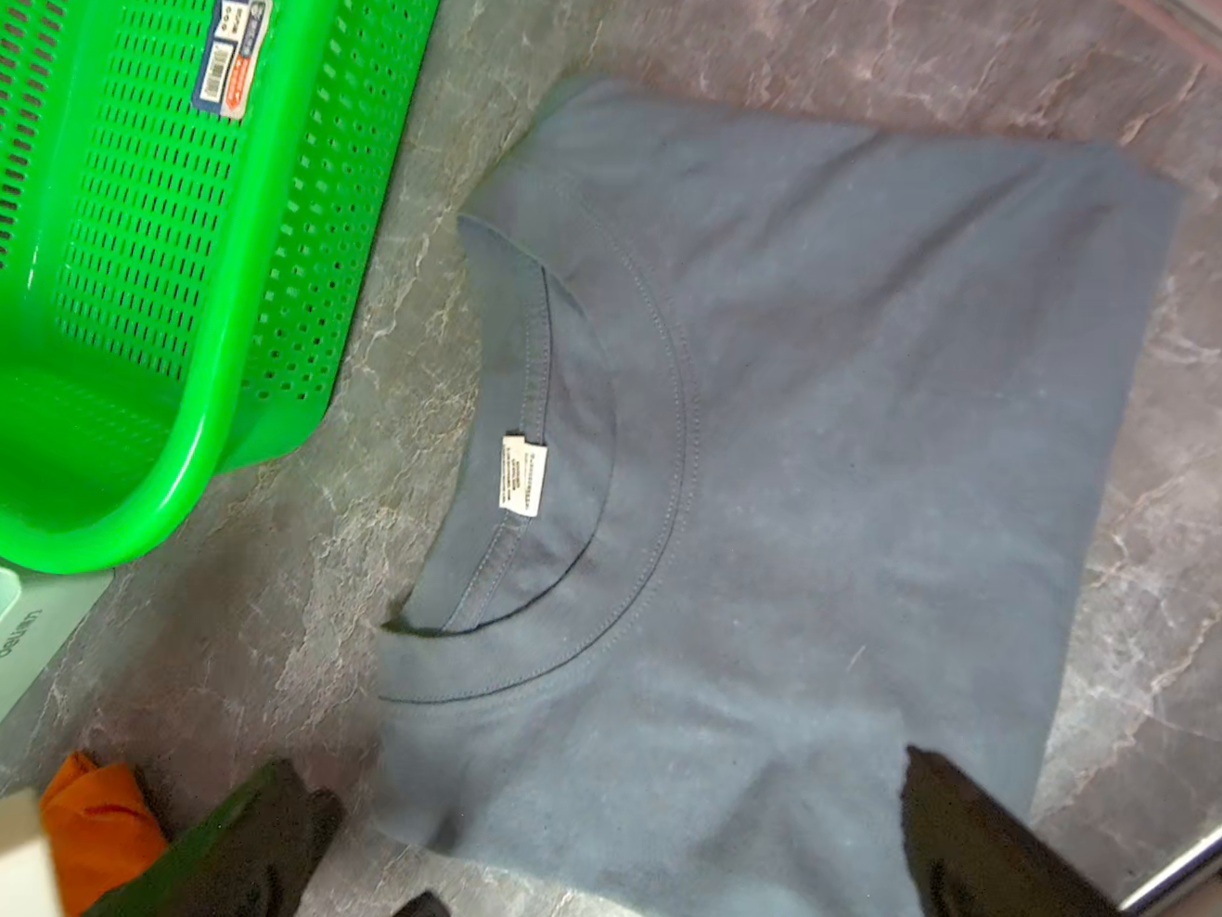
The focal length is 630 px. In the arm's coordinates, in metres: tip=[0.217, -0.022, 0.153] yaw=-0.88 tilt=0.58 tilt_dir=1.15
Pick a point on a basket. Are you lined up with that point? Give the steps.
Basket: pixel (37, 270)
Where the gripper would land: (703, 609)
Offset right in the picture ≈ -0.352 m
Offset up in the picture ≈ 0.146 m
Picture right, in the arm's axes = (cos(yaw), sin(yaw)) = (cos(-0.88), sin(-0.88)) = (0.637, -0.771)
Picture up, in the arm's axes = (-sin(yaw), cos(yaw)) = (0.771, 0.637)
Move = offset right · picture right + offset up · picture up = -0.352 · (0.637, -0.771) + 0.146 · (0.771, 0.637) = (-0.112, 0.364) m
Target = tip + move = (0.217, -0.022) + (-0.112, 0.364) = (0.105, 0.342) m
Length of the move = √((-0.112)² + 0.364²) = 0.381 m
Lined up (within 0.02 m)? 0.381 ≥ 0.02, so no
